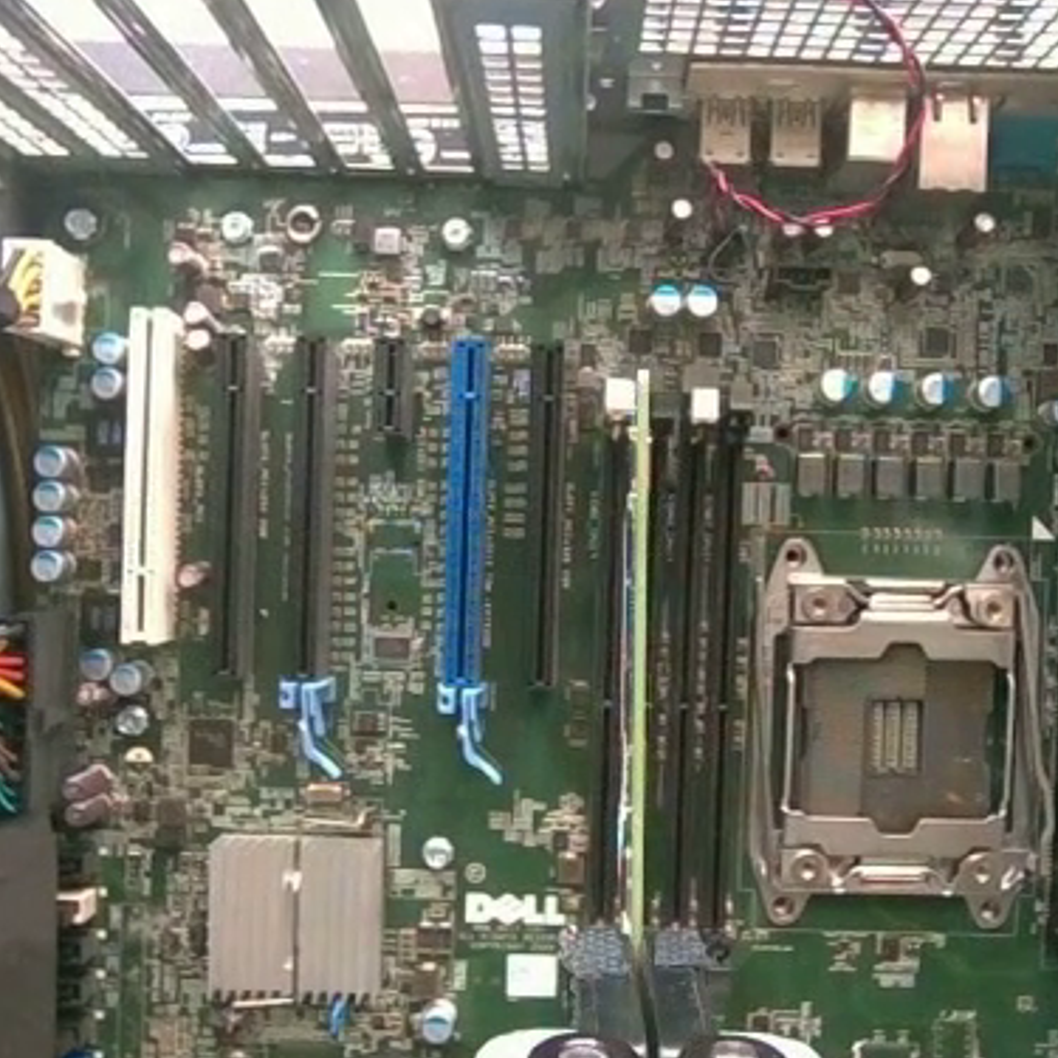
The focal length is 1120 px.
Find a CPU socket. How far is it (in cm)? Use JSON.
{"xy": [898, 771], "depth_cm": 29.5}
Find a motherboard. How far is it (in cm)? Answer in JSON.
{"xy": [509, 537], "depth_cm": 29.5}
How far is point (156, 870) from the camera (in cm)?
29.6
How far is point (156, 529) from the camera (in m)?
0.28
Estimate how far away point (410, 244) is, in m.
0.29
